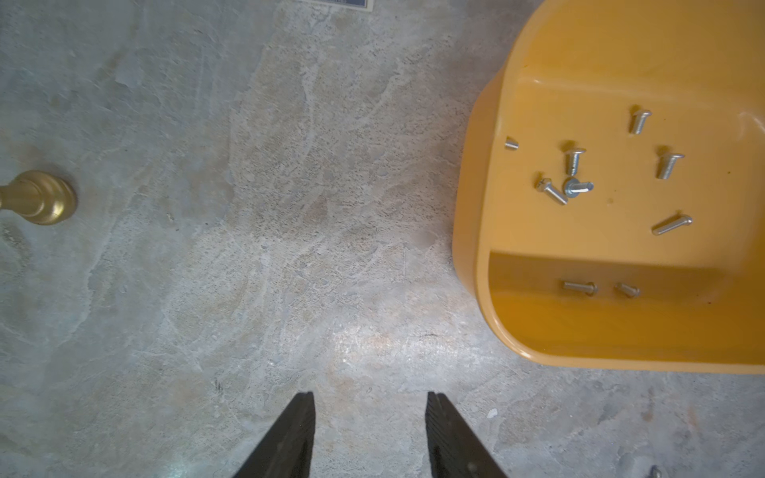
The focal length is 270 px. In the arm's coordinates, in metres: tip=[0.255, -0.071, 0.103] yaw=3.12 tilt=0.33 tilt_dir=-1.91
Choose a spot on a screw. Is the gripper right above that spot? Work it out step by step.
Screw: at (546, 186)
Going straight down, the gripper lands at: (358, 304)
Gap right in the image ~ 0.128 m
Gap up in the image ~ 0.076 m
Image right, in the arm's axes = (cos(yaw), sin(yaw)) = (cos(3.12), sin(3.12)) = (-1.000, 0.022)
Image up, in the arm's axes = (-sin(yaw), cos(yaw)) = (-0.022, -1.000)
Move = gap right * image right + gap up * image up = 0.128 * (-1.000, 0.022) + 0.076 * (-0.022, -1.000) = (-0.130, -0.073) m
New position = tip + move = (0.255, -0.071) + (-0.130, -0.073) = (0.125, -0.144) m
Length of the move = sqrt((-0.130)**2 + (-0.073)**2) = 0.149 m
Lined up (within 0.02 m)? 0.149 >= 0.02, so no
